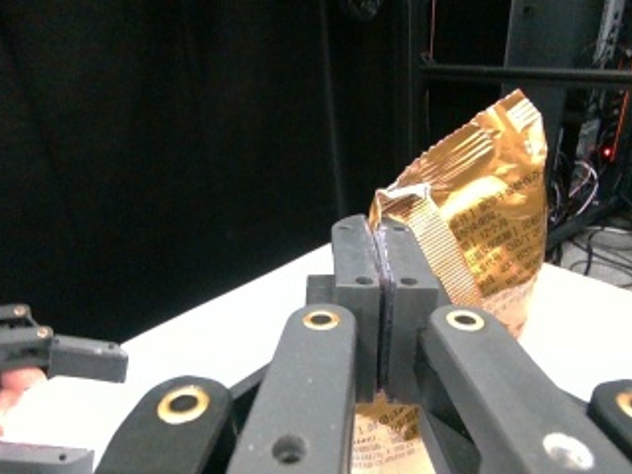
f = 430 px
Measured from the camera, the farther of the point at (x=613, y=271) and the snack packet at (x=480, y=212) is the point at (x=613, y=271).
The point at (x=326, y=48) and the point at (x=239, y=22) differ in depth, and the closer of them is the point at (x=239, y=22).
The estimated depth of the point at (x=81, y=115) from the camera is 93 centimetres.
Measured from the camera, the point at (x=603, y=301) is 40 centimetres away.
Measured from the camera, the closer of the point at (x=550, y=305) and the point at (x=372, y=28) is the point at (x=550, y=305).
